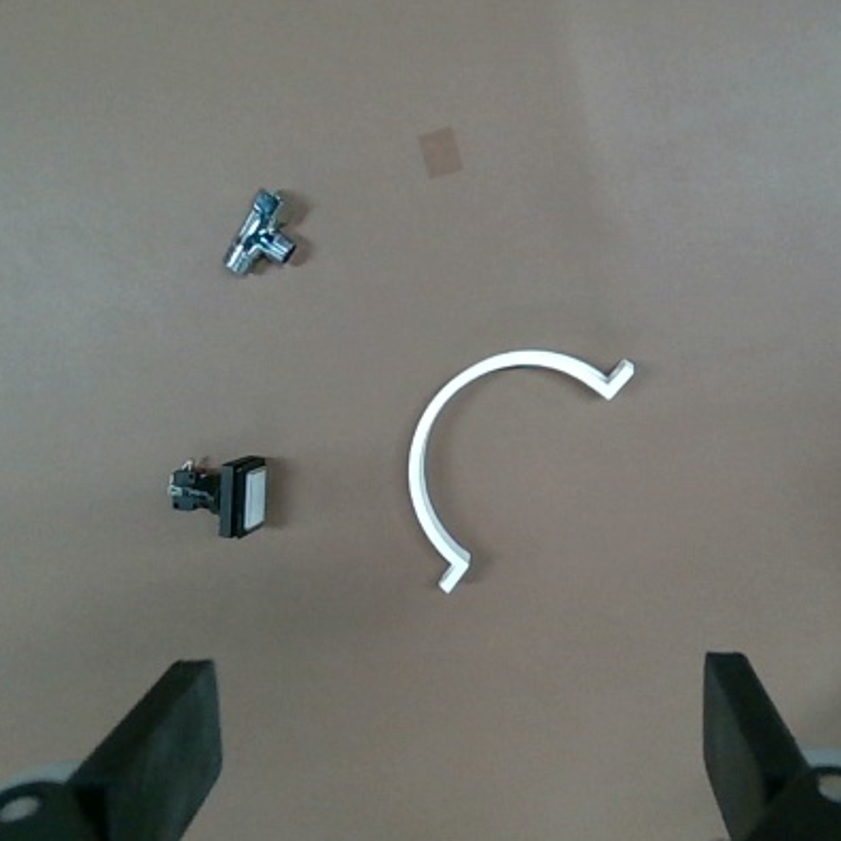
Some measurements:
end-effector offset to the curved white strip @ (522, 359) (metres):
0.013 right; 0.031 up; 0.390 forward
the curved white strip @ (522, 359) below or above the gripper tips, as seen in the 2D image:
above
